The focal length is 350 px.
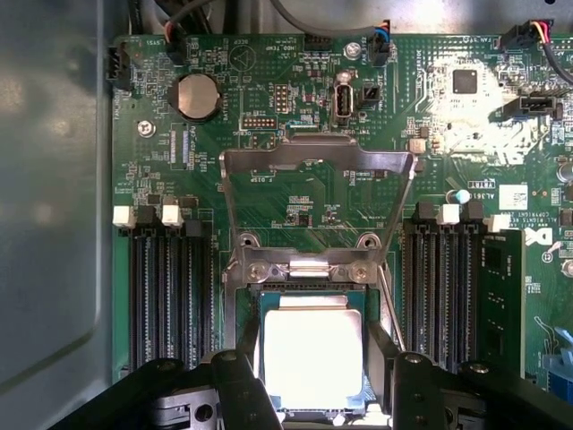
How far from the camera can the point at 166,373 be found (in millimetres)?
95

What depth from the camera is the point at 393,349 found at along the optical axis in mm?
115

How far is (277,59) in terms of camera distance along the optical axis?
16.1 centimetres

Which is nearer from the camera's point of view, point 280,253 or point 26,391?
point 26,391

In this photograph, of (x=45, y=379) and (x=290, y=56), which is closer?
(x=45, y=379)

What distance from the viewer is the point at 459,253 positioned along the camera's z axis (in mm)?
156

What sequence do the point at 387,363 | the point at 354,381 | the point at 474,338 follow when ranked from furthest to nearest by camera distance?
1. the point at 474,338
2. the point at 354,381
3. the point at 387,363

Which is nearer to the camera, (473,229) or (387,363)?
(387,363)

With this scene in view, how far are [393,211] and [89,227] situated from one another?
134 mm

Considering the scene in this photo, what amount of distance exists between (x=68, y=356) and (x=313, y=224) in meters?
0.11

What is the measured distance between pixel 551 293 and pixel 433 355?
0.205 ft

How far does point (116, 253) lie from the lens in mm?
160

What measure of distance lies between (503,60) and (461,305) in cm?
11.4

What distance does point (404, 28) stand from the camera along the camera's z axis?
17.4cm

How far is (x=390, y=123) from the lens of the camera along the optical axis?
0.16m

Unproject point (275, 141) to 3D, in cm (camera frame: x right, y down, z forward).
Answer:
(-0.5, -3.5, 16.2)

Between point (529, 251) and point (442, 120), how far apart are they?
7.2cm

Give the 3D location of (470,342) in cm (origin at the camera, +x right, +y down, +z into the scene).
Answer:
(8.3, 5.5, 15.7)

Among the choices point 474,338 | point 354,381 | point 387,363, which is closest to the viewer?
point 387,363

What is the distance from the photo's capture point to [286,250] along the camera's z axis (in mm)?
159

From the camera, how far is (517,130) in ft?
0.53

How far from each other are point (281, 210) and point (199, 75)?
0.232 ft

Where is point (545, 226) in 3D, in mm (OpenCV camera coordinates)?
(120, 3, 161)
